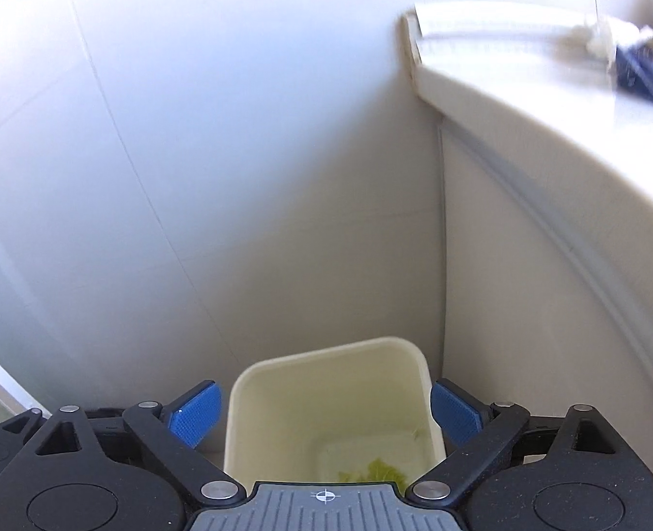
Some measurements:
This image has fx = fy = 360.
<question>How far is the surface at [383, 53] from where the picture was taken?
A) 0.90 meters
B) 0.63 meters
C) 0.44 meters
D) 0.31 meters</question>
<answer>D)</answer>
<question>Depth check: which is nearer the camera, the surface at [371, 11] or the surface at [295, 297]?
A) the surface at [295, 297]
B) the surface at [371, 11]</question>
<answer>B)</answer>
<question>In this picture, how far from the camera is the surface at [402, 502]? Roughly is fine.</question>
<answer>0.05 meters.</answer>
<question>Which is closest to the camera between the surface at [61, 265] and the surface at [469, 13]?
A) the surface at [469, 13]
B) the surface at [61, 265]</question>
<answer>A)</answer>
